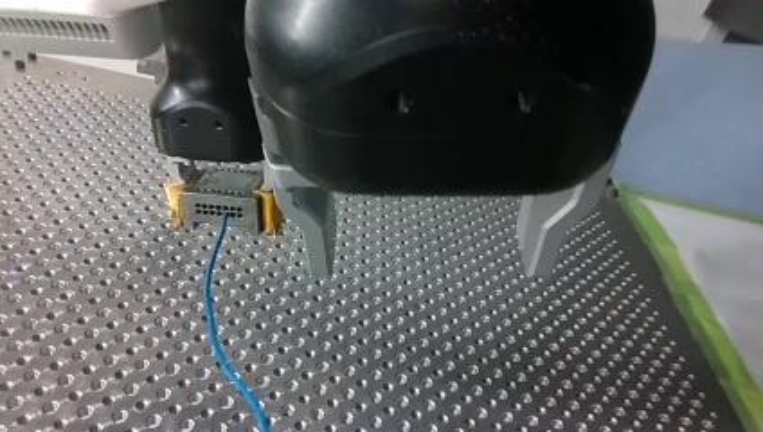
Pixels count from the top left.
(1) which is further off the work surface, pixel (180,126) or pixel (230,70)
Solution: pixel (230,70)
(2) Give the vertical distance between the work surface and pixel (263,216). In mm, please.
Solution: ~125mm
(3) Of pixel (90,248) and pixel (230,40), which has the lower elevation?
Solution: pixel (90,248)
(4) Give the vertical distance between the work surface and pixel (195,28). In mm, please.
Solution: ~229mm
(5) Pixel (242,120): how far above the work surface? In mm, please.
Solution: ~188mm
